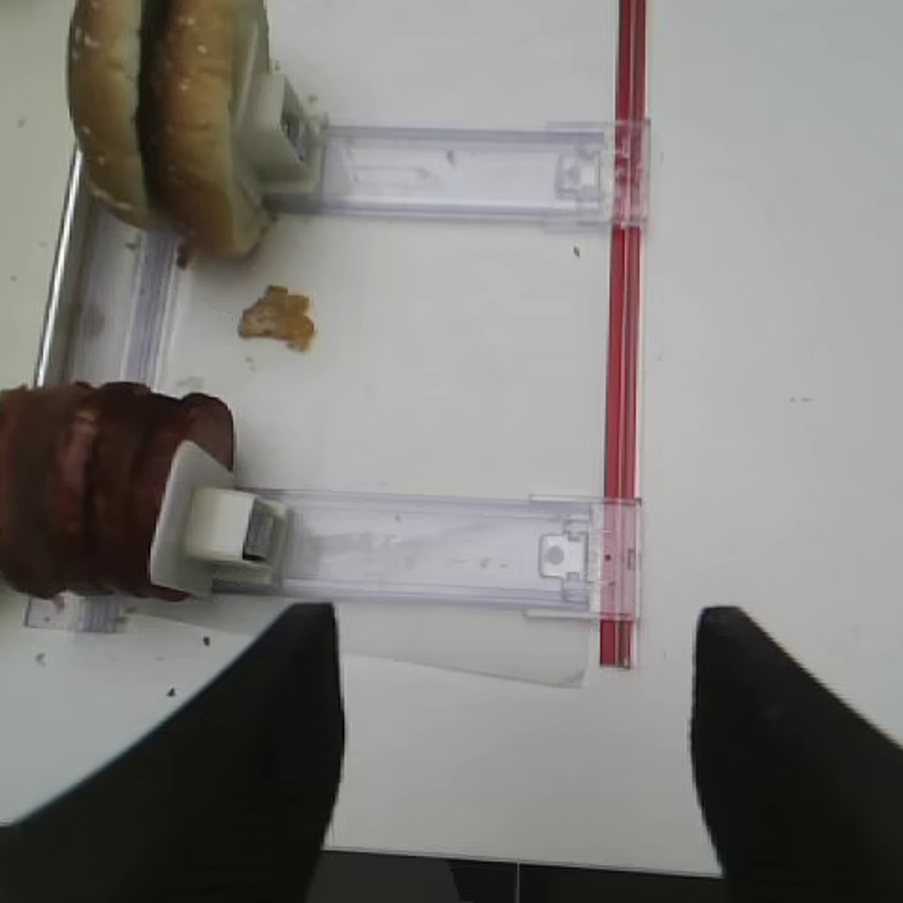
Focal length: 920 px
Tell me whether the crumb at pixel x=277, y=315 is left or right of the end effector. left
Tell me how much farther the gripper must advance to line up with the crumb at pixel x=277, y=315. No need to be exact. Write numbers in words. twenty-one centimetres
